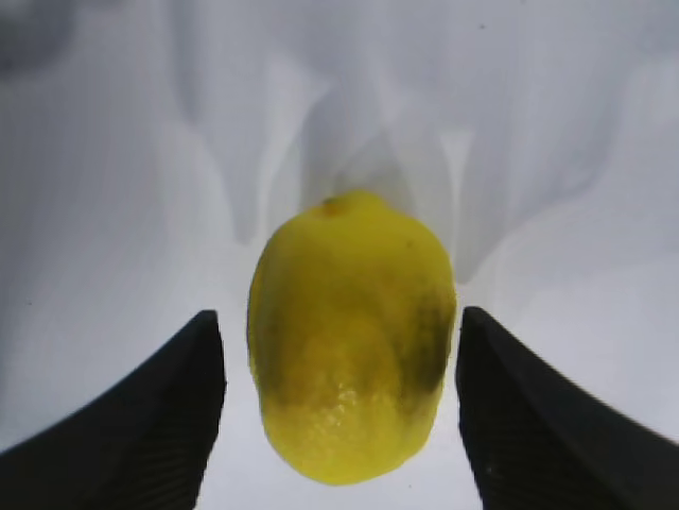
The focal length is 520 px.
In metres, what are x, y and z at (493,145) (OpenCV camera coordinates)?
(0.036, -0.022, 0.124)

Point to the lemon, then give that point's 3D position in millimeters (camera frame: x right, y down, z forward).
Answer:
[350,341], at (2, 21, 105)

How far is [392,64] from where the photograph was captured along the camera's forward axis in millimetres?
122

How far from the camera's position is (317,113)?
0.13 m

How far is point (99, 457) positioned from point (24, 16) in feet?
0.39

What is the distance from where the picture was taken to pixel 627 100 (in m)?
0.12

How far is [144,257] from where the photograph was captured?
153 mm

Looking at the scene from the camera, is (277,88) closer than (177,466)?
No

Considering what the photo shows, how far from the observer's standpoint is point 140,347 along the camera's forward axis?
0.17 metres

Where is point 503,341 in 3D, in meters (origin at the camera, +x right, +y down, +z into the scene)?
(0.031, 0.021, 0.102)

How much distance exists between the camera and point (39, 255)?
160mm

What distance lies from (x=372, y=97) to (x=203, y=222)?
5.8 cm

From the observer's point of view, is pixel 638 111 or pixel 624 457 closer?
pixel 624 457

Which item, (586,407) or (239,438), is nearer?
(586,407)

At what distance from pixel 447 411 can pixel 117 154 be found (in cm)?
11.9

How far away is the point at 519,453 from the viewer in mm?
86

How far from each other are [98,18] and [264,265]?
0.250 feet

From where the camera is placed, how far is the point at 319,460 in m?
0.11
